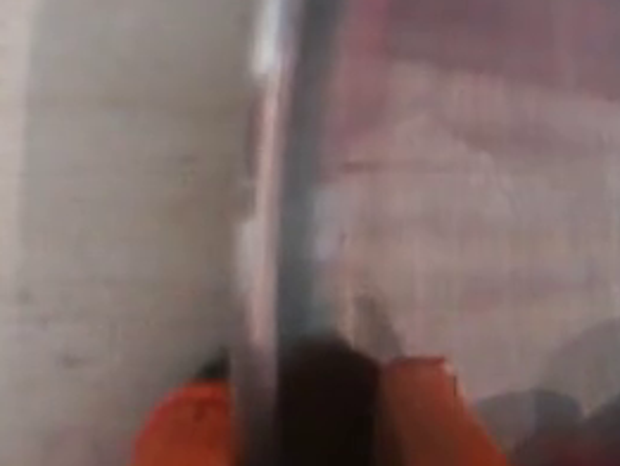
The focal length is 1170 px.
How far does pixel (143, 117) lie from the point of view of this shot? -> 0.124 m.
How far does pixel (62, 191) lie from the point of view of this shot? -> 0.121 m.
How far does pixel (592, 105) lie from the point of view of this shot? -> 0.158 m.
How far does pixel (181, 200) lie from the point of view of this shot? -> 0.127 m.
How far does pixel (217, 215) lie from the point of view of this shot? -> 0.129 m.
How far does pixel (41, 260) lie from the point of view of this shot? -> 0.121 m.
